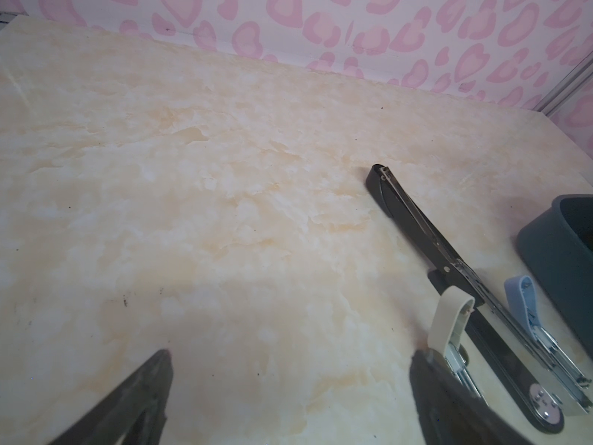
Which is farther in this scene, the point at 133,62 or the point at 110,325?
the point at 133,62

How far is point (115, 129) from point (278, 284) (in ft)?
0.843

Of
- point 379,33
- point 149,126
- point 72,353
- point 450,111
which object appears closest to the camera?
point 72,353

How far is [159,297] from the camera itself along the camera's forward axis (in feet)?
0.667

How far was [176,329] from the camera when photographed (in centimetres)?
19.4

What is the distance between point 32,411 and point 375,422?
0.234 meters

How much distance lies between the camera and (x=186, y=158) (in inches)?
11.44

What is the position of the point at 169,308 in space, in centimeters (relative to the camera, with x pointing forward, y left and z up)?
(20.1, 10.4, -6.6)

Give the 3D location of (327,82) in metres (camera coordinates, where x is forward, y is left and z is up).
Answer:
(0.477, -0.057, 0.250)

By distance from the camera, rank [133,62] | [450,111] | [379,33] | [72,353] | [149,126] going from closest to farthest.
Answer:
[72,353] → [149,126] → [133,62] → [379,33] → [450,111]

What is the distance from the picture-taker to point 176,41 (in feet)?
1.433

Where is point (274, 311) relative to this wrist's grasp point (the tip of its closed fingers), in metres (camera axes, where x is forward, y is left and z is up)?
(0.127, 0.017, -0.023)

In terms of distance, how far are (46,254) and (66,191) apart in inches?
2.48

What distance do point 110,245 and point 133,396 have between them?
18.8cm

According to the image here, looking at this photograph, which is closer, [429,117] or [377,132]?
[377,132]

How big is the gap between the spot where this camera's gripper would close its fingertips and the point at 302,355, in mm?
125

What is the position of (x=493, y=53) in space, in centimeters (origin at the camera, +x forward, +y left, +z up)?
(56.5, -43.5, 34.9)

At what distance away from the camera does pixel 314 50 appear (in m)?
0.499

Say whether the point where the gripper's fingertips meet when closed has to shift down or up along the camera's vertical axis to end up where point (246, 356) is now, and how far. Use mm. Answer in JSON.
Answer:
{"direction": "down", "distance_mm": 49}

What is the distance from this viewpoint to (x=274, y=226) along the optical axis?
270mm

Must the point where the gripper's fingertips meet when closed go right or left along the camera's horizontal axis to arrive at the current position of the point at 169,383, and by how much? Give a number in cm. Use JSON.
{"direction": "left", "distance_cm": 4.4}

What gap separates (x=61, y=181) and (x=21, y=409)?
0.593 ft

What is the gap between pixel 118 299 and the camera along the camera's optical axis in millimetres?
195

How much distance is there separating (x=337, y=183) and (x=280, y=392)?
229 mm

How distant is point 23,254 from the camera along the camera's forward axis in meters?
0.194

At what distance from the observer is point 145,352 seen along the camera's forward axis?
0.181 meters

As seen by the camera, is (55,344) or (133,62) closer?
(55,344)
